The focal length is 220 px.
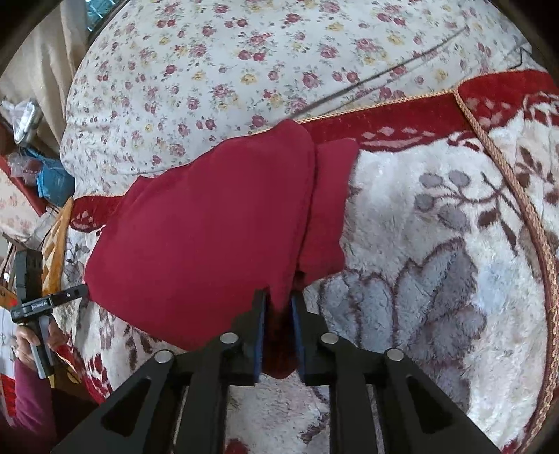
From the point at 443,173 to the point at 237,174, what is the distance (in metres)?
0.199

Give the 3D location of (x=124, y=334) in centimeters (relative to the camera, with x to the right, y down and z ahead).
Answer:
(-18.5, 11.4, 19.5)

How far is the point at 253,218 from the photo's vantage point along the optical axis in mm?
160

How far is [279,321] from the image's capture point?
0.363 feet

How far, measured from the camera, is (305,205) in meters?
0.150

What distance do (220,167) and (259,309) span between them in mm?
163

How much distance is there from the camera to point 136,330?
190mm

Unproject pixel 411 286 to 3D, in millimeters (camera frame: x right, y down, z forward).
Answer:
(85, 29, 114)

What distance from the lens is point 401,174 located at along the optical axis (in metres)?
0.169

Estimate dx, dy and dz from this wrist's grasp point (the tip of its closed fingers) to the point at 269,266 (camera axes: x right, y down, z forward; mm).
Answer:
(-5, -19, 9)

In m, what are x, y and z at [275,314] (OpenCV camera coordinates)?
(0.000, 0.040, 0.112)

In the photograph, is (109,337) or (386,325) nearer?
(386,325)

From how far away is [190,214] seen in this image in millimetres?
195

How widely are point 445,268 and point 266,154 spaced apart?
17.7cm

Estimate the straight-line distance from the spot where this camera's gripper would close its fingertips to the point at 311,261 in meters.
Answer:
0.032

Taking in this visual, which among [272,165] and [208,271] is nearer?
[208,271]

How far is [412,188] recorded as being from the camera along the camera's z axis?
0.155m

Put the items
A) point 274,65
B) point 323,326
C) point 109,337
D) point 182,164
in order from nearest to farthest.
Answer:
point 323,326 → point 109,337 → point 274,65 → point 182,164

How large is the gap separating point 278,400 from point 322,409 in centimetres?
2.9

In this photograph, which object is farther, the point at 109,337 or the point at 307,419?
the point at 109,337

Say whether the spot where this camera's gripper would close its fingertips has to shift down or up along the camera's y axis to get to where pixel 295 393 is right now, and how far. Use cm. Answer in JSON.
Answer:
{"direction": "down", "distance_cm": 5.8}

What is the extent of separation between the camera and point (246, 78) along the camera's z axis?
278 mm

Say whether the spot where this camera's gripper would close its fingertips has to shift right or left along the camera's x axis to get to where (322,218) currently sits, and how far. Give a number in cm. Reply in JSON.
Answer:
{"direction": "right", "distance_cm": 3.1}

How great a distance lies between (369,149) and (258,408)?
0.261 m

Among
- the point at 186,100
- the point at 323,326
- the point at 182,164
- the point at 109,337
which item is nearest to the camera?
the point at 323,326

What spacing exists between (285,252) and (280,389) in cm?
9.1

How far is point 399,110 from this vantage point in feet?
0.764
